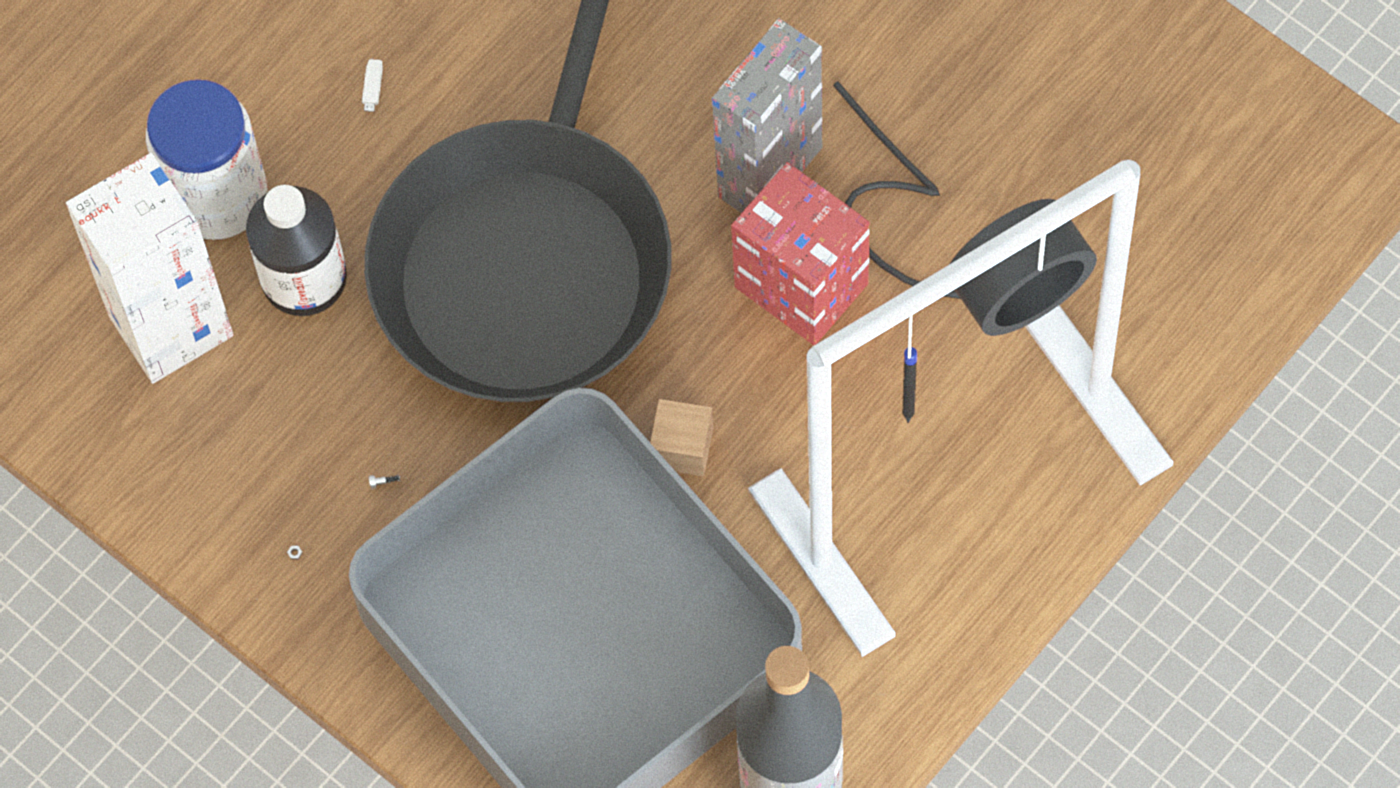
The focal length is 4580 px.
Is the bottle @ <789, 727> less than 4.9 meters away from where the picture was taken? True or false?
true
Estimate how far from the lens the box @ <800, 253> is. (in m)
3.47 meters
Which would the camera see as farther away: the spot at <1298, 563> or the block @ <683, 435>?
the spot at <1298, 563>
Is it more than 2 meters from the camera to the spot at <819, 137>? True or false?
true
how far is the box @ <800, 253> from the block @ <683, 435> in real life
(in m)
0.17 meters
Determine the distance from the bottle @ <789, 727> to the spot at <483, 280>. (in m)
0.55 meters
What's the length of the vector from the spot at <562, 562> to the spot at <477, 134>, in m?
0.35 meters
camera to the spot at <562, 562> distance pls
(in m)
3.51 meters
